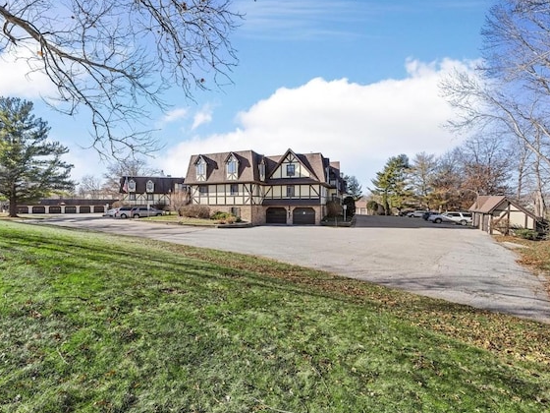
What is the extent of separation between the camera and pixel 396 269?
10.9m

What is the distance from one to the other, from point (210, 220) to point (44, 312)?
25.2 m

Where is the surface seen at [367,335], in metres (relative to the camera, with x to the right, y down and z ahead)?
(1.33, 1.86, 4.36)

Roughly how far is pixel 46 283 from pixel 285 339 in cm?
373

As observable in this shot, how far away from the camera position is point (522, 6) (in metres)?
7.62

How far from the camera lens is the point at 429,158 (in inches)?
1997

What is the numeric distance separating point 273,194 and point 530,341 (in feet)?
91.6

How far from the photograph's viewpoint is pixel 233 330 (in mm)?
4019

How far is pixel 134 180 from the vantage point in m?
44.5

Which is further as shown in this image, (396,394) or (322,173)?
(322,173)

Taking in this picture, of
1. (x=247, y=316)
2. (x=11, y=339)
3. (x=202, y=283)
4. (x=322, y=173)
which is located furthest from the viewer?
(x=322, y=173)

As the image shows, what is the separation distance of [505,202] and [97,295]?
31.3m

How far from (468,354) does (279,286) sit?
11.7 ft

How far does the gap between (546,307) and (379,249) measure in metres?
8.05

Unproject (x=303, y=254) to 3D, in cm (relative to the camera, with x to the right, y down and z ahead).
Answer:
(128, 213, 1347)

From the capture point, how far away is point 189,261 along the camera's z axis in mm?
8146

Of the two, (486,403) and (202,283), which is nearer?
(486,403)

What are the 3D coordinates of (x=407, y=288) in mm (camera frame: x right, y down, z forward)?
(3678, 2290, 8525)

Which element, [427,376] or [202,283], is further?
[202,283]

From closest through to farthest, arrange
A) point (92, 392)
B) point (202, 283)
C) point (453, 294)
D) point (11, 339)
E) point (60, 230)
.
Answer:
1. point (92, 392)
2. point (11, 339)
3. point (202, 283)
4. point (453, 294)
5. point (60, 230)

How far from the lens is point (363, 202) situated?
75.5 meters

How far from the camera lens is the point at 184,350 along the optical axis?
3.45 meters

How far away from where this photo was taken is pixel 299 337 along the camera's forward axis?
409 cm
